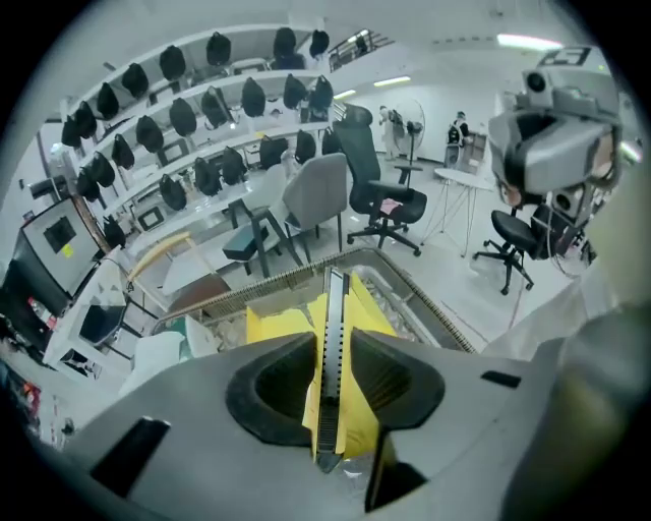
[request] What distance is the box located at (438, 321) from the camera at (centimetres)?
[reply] 22.4 centimetres
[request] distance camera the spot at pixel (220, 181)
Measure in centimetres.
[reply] 85.2 centimetres
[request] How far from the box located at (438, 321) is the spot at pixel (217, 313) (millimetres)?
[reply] 462 millimetres
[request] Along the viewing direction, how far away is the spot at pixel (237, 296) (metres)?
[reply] 0.308 metres
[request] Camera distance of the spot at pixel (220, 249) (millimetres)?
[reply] 1342 millimetres
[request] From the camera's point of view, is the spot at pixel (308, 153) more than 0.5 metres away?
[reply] Yes
